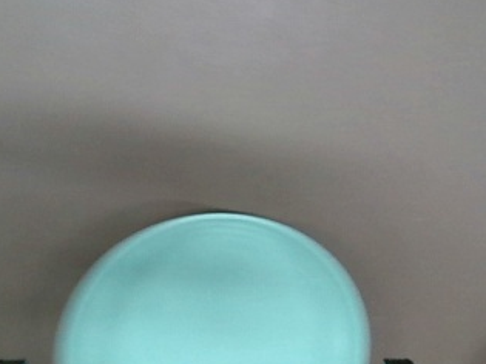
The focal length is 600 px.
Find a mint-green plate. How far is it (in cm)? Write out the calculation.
Pixel: (212, 343)
Edge pixels: (56, 353), (367, 353)
Apparent size = 367 - 56 = 311 px
Physical size: about 21.4 cm
Depth = focal length * physical size / apparent size = 600 * 21.4 / 311 = 41.3 cm
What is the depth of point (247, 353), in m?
0.416
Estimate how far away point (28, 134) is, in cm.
37.8
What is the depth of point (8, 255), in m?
0.389
